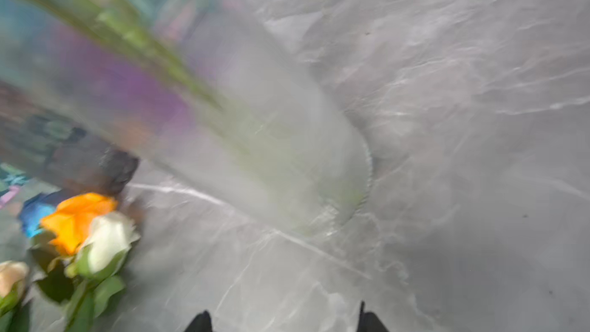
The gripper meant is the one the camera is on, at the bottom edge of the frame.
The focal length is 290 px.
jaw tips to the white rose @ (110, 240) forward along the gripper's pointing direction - 155 mm
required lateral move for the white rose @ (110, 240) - Left
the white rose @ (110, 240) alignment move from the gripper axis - 164 mm to the left / 99 mm down
